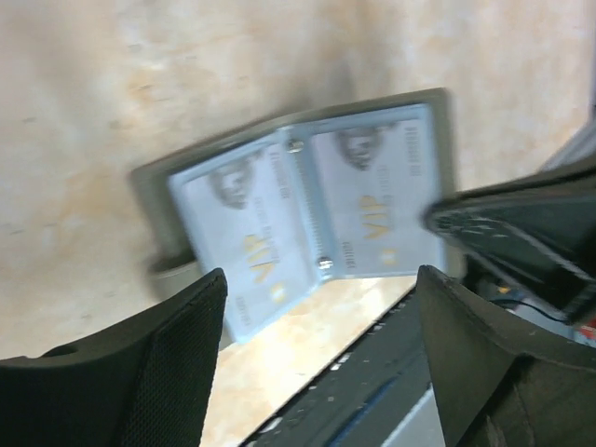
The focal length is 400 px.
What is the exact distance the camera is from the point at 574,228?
0.18 m

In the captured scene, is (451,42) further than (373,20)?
Yes

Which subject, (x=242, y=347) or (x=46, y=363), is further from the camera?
(x=242, y=347)

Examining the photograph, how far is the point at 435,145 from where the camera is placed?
0.611 feet

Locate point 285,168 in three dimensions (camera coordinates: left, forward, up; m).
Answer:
(0.006, 0.206, 0.028)

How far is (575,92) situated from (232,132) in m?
0.45

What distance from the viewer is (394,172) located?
199 millimetres

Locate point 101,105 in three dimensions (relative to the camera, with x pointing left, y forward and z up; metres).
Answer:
(0.077, 0.163, 0.046)

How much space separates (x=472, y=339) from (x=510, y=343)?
0.01 metres

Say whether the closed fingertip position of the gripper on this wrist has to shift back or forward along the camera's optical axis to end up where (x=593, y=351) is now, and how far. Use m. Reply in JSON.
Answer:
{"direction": "back", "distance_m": 0.078}

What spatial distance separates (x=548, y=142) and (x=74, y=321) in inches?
18.73

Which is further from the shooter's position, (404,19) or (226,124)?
(404,19)

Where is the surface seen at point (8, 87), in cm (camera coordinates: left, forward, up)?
(10.0, 14.4, 4.7)

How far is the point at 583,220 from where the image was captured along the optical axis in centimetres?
17.3

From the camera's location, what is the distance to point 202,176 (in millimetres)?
177

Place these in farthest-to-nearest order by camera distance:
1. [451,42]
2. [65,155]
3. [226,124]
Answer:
1. [451,42]
2. [226,124]
3. [65,155]

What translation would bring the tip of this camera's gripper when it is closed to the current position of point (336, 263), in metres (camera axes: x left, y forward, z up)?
(-0.013, 0.089, -0.004)

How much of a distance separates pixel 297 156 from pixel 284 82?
0.130 feet

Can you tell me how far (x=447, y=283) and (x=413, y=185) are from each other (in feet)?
0.29

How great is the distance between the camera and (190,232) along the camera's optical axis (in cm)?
18.1

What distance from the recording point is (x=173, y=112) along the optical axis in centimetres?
18.0

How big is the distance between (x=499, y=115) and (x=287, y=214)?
252 millimetres

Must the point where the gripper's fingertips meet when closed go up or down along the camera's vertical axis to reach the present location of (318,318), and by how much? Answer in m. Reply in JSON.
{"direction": "down", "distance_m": 0.044}

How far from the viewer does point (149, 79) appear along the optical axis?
0.560 ft

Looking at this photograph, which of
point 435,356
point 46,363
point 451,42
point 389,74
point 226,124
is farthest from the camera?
point 451,42

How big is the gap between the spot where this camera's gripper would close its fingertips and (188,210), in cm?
6.8

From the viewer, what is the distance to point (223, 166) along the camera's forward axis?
0.18m
